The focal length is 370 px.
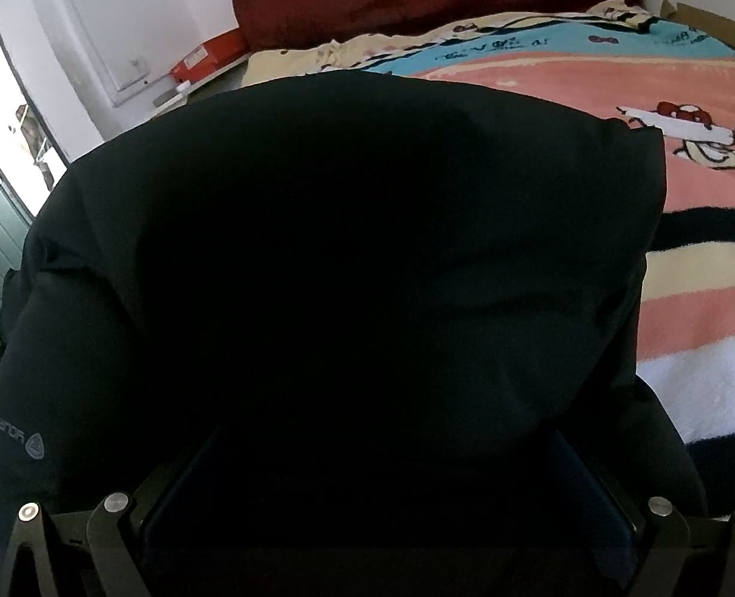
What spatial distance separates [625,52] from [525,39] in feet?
0.80

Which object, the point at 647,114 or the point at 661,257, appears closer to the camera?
the point at 661,257

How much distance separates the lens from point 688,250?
0.17 metres

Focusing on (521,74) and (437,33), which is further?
(437,33)

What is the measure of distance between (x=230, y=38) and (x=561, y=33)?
1.18 metres

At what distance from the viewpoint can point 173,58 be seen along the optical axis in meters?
1.13

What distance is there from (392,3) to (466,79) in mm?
780

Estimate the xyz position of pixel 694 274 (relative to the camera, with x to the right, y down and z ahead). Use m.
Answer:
(0.200, -0.019, 0.160)

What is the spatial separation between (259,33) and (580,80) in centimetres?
122.5

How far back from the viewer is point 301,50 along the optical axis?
1111 mm

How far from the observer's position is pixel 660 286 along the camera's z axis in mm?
168

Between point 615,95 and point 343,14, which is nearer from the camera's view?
point 615,95

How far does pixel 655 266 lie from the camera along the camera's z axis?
7.03 inches

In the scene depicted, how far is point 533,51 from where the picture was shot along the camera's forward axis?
57.8 centimetres

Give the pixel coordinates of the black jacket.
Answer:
[359,248]

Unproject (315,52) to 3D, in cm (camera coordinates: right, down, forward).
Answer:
(-19.3, -86.6, 107.5)

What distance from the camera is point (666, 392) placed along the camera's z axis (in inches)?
5.07

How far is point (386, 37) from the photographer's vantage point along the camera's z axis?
0.98m
